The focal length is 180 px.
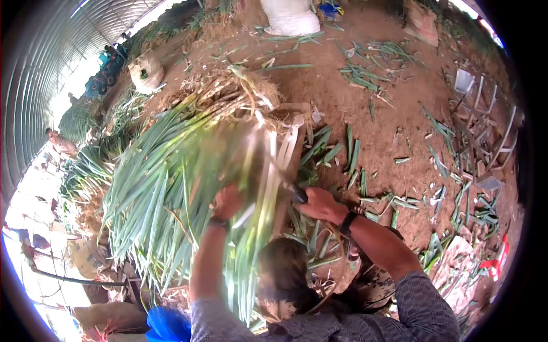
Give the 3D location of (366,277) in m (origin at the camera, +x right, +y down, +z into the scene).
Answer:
(0.278, 0.303, 0.333)

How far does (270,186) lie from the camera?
0.566m

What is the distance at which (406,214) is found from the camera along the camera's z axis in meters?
0.670

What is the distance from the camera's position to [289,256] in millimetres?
394

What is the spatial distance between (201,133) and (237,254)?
1.446 ft

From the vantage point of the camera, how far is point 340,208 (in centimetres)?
38.0

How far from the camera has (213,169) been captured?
0.621 m

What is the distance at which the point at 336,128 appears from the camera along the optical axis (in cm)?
96.2

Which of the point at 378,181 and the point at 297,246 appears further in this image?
the point at 378,181

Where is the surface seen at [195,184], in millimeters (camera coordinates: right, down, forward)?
(-239, 73, 588)

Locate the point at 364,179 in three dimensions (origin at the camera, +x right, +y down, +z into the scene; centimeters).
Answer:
(53.9, 8.3, 81.1)

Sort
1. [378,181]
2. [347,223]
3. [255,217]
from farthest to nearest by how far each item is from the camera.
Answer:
[378,181], [255,217], [347,223]

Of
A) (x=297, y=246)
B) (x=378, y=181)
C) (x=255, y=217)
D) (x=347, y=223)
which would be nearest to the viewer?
(x=347, y=223)

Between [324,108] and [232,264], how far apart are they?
1.008 m

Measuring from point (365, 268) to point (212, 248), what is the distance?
0.398 meters

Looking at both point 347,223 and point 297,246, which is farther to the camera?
point 297,246

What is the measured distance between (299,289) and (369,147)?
821mm

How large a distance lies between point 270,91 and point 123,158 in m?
0.648

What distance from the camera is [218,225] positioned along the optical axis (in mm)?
414

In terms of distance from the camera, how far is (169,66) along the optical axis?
6.914 feet

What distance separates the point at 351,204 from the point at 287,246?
53.8cm

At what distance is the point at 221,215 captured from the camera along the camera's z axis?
44.2 cm
